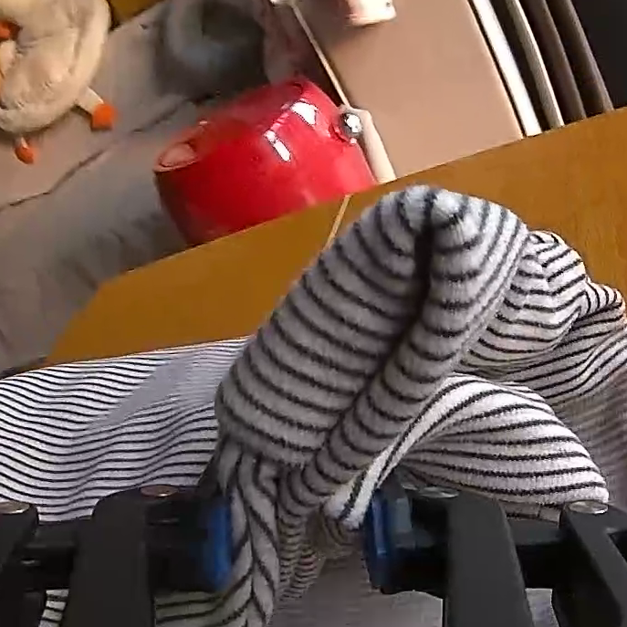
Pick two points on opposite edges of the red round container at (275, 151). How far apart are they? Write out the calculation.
True size ≈ 23.0 cm
Edge pixels: (158, 189), (341, 128)
Size in pixels = √((341 - 158)² + (189 - 128)²) = 193 px
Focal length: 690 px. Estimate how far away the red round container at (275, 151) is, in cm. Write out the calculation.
Depth = focal length × true size / size in pixels = 690 × 23.0 / 193 = 82.2 cm
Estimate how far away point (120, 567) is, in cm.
7.2
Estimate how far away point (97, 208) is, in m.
1.27
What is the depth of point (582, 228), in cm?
34.7
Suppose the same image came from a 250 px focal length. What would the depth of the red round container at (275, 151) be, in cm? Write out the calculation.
Depth = focal length × true size / size in pixels = 250 × 23.0 / 193 = 29.8 cm
